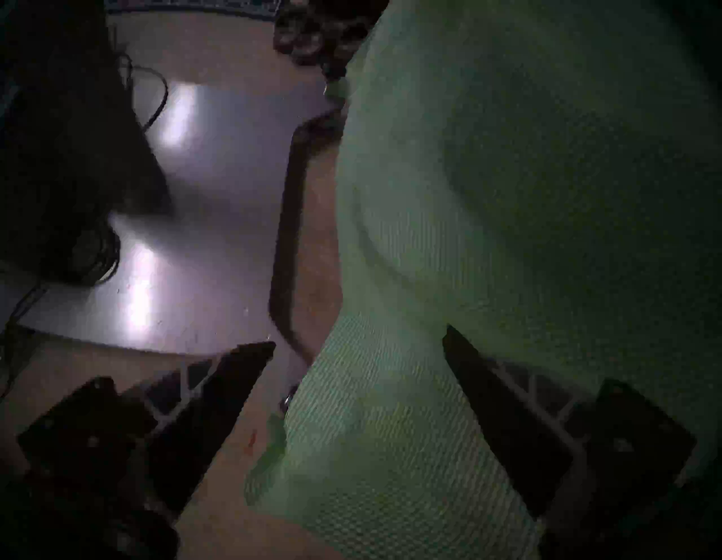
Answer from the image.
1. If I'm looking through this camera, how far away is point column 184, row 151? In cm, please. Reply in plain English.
Around 48 cm.
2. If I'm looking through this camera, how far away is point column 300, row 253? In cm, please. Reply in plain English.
Around 61 cm.
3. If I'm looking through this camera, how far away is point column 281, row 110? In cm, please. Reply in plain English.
Around 57 cm.
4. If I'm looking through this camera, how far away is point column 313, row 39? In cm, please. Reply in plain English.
Around 73 cm.
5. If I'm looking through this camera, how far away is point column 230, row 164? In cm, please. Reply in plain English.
Around 50 cm.
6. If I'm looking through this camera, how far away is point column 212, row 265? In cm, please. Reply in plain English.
Around 45 cm.
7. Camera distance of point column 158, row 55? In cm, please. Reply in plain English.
About 60 cm from the camera.
